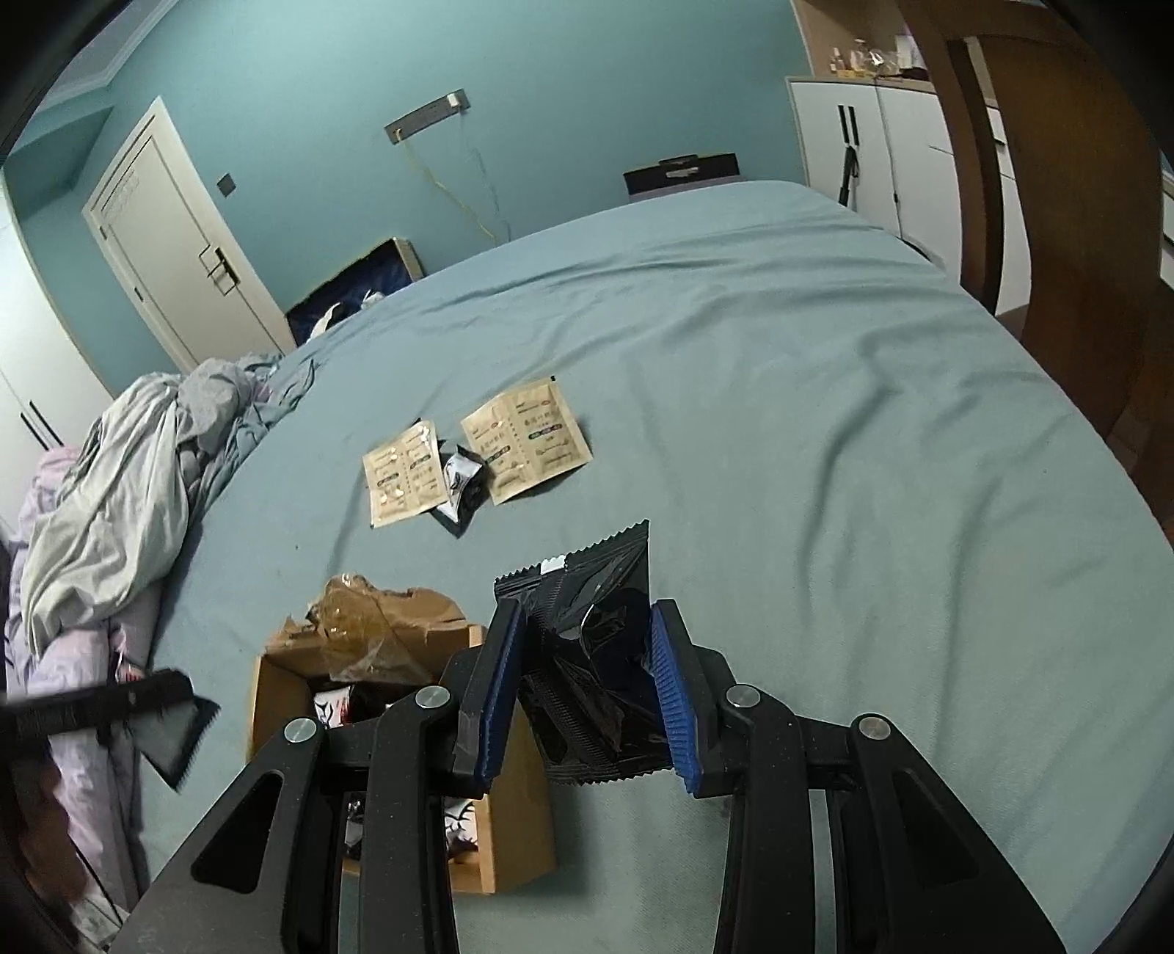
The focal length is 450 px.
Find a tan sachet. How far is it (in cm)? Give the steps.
Position in the image: (527, 435)
Opposite edges: (481, 457), (572, 415)
Apparent span = sqrt((572 - 481)^2 + (457 - 415)^2) = 100 px
Actual span ≈ 7.9 cm
Depth = focal length * actual span / apparent span = 450 * 7.9 / 100 = 35.5 cm
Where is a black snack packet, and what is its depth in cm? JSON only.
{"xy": [588, 690], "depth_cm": 10.8}
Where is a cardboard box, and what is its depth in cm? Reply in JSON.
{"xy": [515, 833], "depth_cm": 15.8}
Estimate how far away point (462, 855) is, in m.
0.19
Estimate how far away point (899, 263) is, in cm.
39.2
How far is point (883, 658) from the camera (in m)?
0.19
